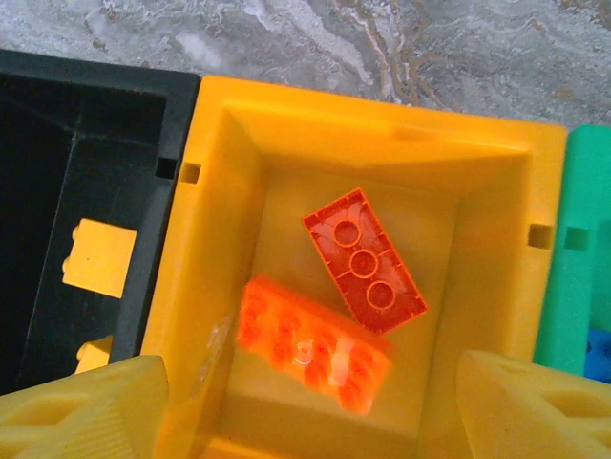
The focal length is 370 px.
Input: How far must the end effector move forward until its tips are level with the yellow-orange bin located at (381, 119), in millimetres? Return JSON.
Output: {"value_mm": 54}
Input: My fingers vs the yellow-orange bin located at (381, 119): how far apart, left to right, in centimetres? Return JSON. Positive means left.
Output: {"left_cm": -2.3}
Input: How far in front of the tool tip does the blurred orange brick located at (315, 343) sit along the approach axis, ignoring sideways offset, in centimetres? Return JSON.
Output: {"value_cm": 4.4}
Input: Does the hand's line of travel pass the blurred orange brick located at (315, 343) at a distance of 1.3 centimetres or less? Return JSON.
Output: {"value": false}
